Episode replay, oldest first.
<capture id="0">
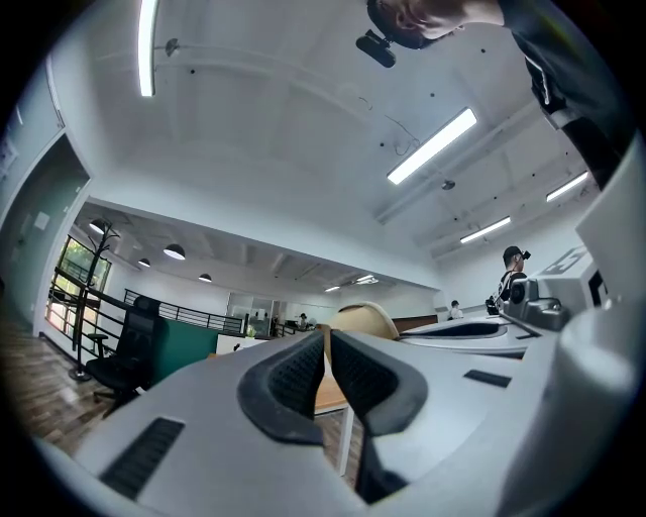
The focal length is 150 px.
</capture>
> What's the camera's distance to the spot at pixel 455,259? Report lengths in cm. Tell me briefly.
About 375 centimeters from the camera.
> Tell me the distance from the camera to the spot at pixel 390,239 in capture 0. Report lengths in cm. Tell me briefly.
Estimated at 327 centimeters.
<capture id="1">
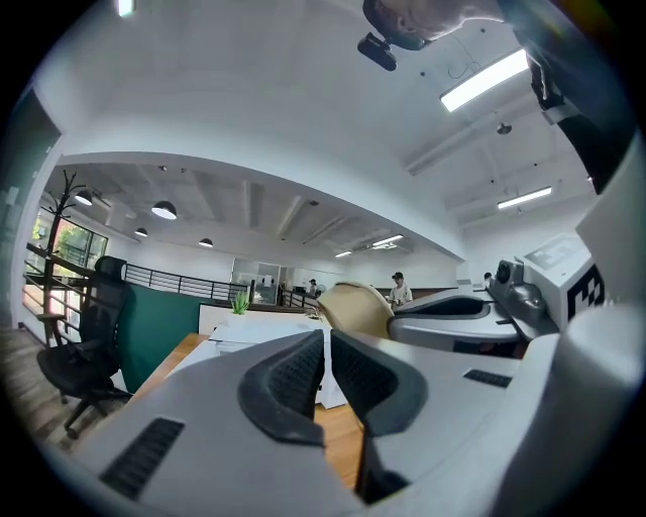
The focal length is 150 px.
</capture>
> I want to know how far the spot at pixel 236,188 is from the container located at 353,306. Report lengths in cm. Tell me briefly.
Straight line: 453 centimeters.
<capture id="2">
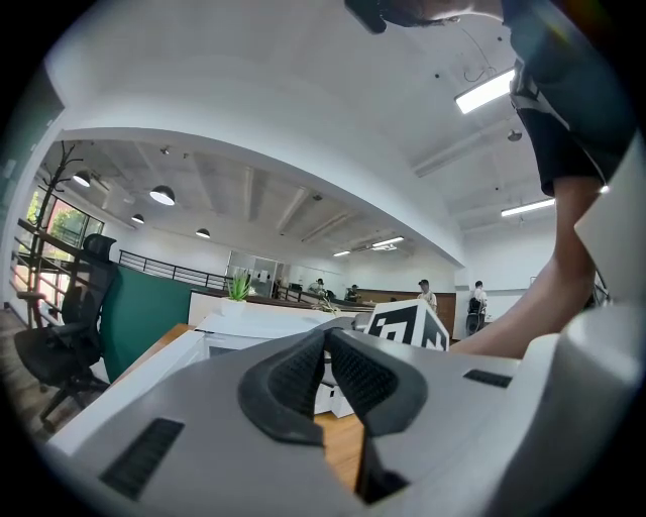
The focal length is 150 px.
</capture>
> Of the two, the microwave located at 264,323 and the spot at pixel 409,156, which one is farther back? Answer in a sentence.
That would be the spot at pixel 409,156.
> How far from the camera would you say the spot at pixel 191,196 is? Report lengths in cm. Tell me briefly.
Maybe 401 centimeters.
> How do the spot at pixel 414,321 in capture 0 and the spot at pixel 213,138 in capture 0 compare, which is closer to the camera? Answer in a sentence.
The nearer one is the spot at pixel 213,138 in capture 0.
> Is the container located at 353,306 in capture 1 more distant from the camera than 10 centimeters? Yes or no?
Yes.
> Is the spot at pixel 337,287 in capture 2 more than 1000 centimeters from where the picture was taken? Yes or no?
No.
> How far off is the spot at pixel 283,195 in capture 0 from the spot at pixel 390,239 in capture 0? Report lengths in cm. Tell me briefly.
Somewhere around 243 centimeters.
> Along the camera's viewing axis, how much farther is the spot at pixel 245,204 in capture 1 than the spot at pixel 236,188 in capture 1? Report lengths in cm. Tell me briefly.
Looks like 67 centimeters.
